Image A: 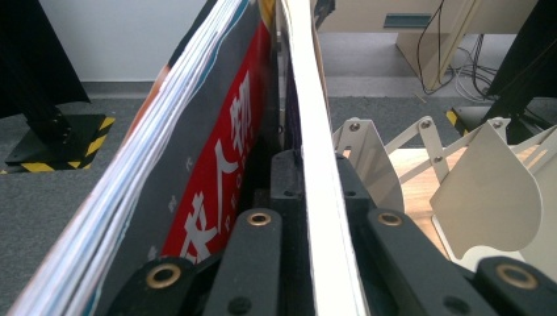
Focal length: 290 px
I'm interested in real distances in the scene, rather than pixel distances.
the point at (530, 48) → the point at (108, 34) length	184 cm
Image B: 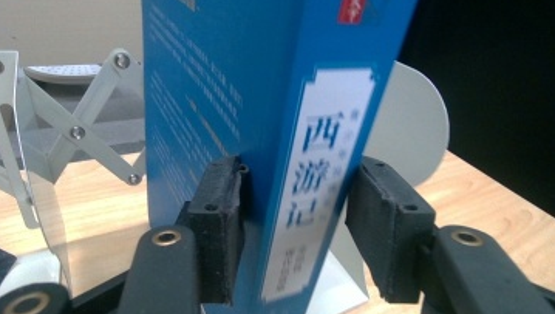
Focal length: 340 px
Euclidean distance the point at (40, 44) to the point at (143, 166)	123 cm
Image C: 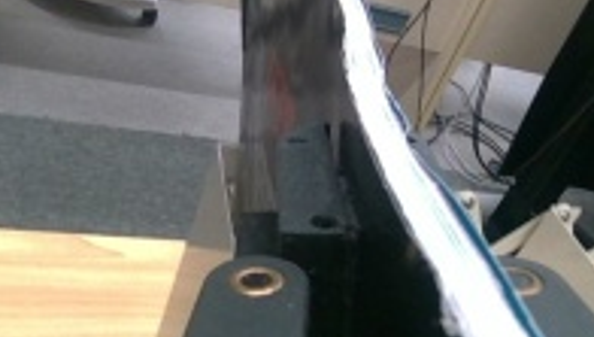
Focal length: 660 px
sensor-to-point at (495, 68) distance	211 cm
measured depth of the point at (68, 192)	137 cm
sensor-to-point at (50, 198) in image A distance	114 cm
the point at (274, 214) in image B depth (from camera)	9 cm
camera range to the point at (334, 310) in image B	25 cm
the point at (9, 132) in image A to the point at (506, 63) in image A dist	231 cm
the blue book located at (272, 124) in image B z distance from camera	8 cm
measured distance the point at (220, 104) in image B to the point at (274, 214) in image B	4 cm
